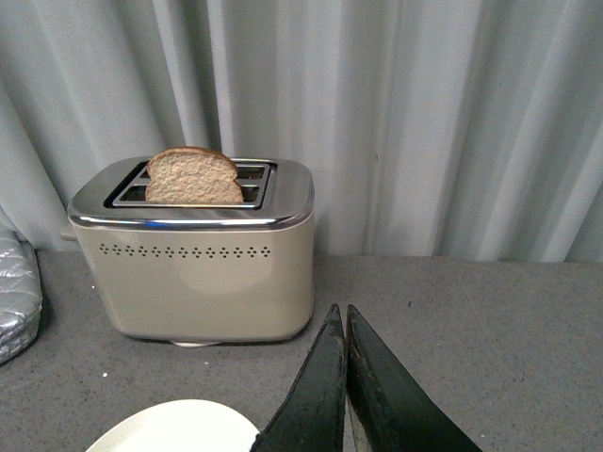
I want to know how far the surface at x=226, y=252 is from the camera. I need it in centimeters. Approximately 36.4 centimeters.
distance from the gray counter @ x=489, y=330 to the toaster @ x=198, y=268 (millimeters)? Roughly 364 millimeters in a straight line.
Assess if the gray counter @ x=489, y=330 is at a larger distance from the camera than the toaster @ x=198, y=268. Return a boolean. True
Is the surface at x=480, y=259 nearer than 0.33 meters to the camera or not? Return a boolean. False
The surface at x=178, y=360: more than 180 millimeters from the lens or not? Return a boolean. True
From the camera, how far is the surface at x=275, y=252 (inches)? Maybe 14.4 inches.
